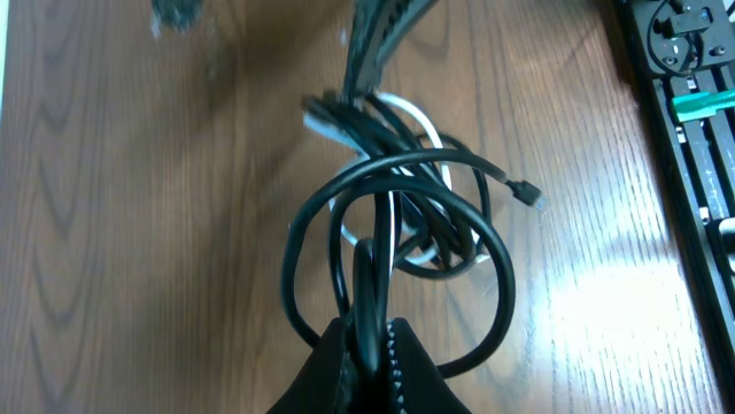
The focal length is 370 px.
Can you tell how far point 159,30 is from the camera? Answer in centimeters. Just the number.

46.1

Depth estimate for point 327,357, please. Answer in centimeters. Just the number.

6.7

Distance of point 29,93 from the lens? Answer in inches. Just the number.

19.0

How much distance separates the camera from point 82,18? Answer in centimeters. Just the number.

48.7

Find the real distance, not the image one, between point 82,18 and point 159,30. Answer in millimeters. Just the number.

123

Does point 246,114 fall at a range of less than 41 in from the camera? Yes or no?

yes

